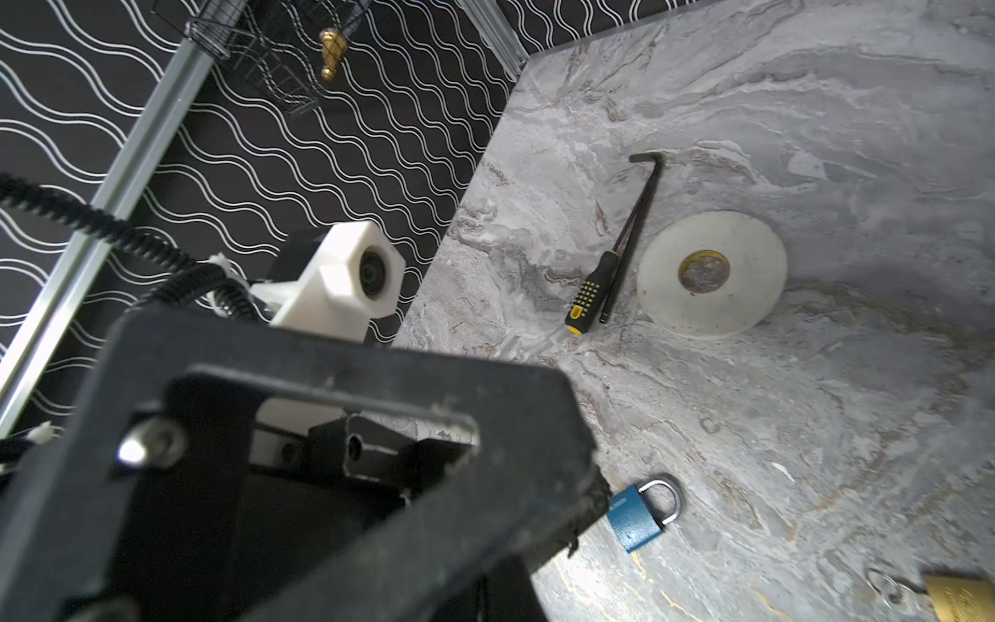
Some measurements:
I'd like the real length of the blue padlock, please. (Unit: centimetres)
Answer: 6.4
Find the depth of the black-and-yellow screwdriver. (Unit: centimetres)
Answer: 37.2
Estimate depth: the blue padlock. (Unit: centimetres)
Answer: 28.7
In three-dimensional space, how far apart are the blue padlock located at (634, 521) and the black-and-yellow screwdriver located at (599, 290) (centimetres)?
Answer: 20.0
